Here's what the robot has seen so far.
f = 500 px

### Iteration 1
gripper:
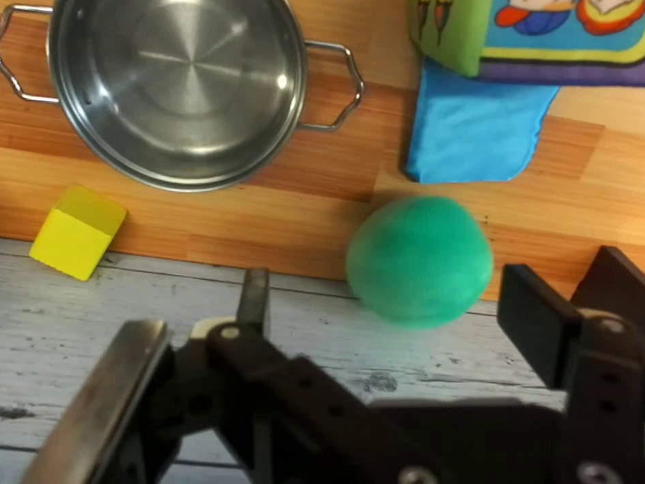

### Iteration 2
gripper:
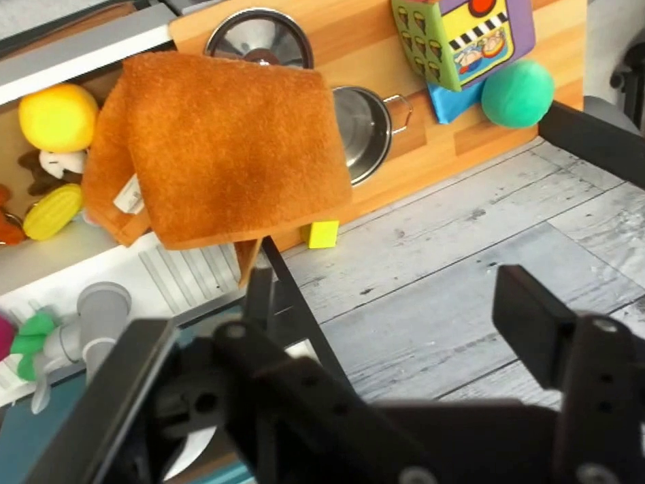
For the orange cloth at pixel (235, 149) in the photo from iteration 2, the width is 151 mm.
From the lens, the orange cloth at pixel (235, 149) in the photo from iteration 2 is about 402 mm away.
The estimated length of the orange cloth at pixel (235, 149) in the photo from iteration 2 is 226 mm.
